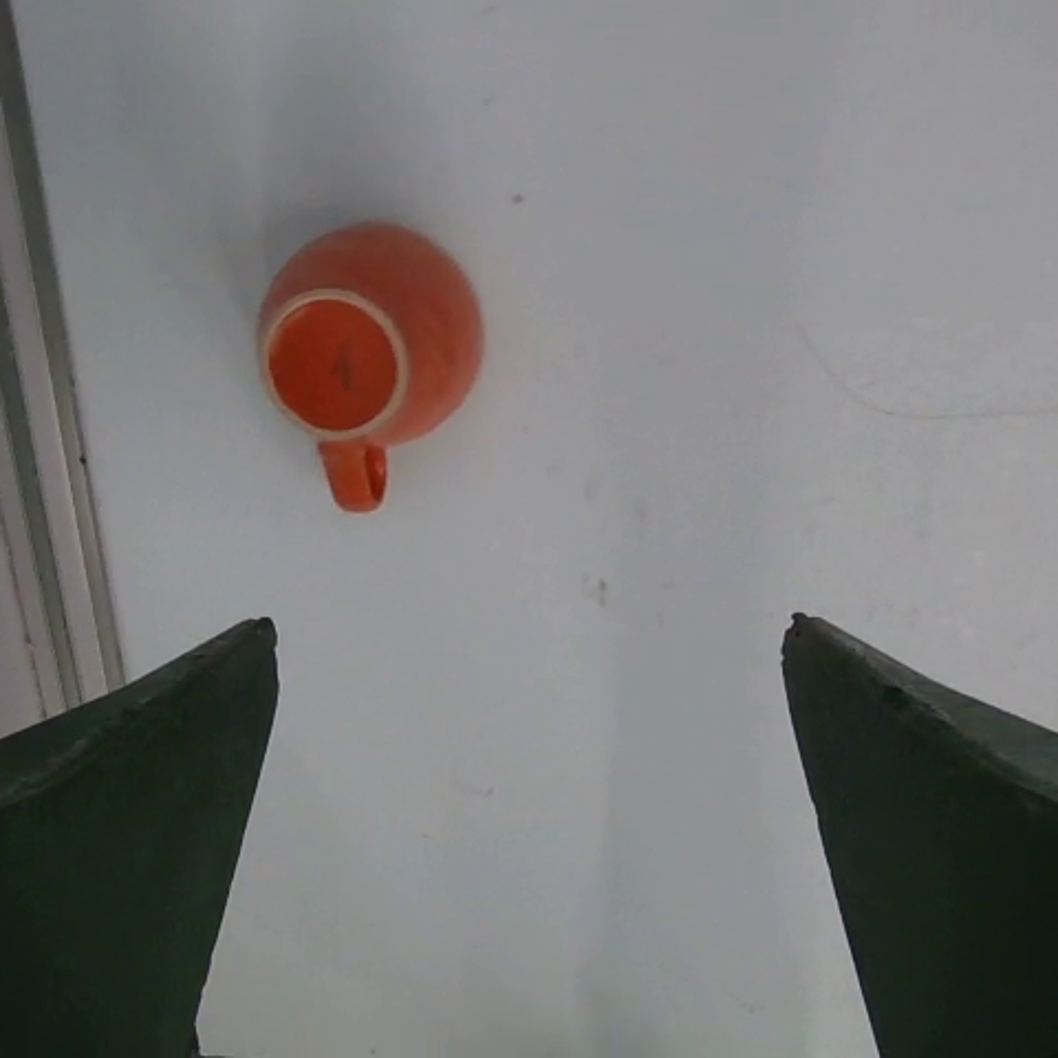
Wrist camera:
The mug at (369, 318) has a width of 58 mm.
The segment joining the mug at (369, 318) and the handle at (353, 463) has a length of 49 mm.
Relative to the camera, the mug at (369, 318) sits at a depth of 211 mm.
